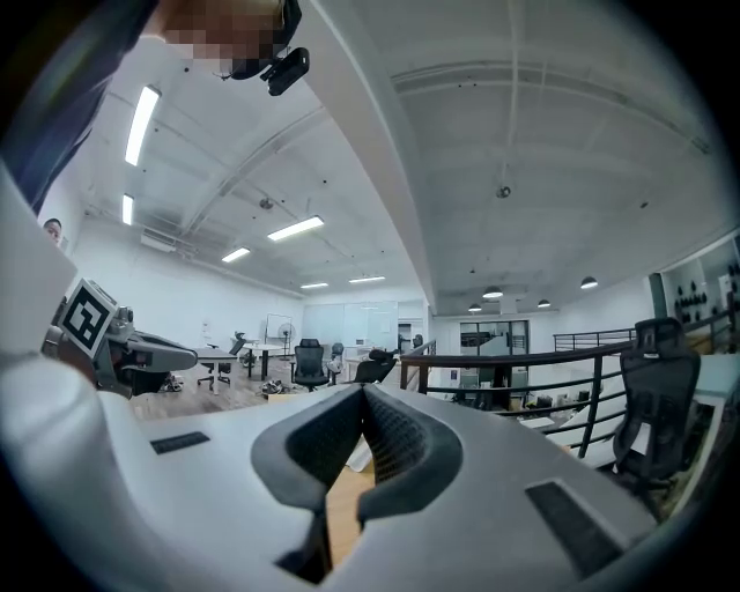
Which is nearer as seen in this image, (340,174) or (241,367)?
(340,174)

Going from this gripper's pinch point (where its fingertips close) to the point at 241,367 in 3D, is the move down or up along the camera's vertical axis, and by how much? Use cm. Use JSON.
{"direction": "down", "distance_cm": 194.0}

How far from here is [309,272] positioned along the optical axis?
6.42 metres

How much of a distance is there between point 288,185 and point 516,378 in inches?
413.59

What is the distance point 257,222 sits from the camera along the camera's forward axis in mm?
3476

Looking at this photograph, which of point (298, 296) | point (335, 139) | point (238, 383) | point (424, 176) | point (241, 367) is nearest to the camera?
point (335, 139)

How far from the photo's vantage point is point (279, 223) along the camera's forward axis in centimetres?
363.0

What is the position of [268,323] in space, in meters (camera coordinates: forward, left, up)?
(5.664, 3.474, -0.894)

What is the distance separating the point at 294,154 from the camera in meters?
2.01

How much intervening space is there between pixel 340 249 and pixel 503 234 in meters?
4.25

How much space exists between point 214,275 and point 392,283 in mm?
5814

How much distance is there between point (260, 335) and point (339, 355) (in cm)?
281.8

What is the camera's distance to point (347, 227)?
388.8 cm

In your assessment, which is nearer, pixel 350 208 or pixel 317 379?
pixel 317 379

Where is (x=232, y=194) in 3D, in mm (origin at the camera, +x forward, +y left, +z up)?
(2557, 2561, 1969)

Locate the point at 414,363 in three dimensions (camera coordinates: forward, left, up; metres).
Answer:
(1.190, -0.340, -0.474)

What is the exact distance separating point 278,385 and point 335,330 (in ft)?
11.10

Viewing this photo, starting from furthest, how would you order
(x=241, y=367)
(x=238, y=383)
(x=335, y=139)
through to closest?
(x=241, y=367) > (x=238, y=383) > (x=335, y=139)

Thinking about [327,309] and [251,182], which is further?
[327,309]

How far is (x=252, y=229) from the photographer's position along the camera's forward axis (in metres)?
3.71

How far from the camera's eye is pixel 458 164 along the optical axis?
2030 mm

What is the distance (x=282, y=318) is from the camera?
241.93 inches

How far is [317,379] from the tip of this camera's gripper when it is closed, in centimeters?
268.5

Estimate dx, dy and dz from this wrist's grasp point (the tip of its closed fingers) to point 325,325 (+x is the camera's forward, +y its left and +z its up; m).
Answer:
(6.096, 1.512, -0.952)

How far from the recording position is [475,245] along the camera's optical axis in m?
3.95

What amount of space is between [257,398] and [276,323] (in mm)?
3837

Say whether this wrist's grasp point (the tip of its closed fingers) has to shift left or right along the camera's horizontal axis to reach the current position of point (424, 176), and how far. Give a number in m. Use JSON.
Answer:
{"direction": "right", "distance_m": 0.900}
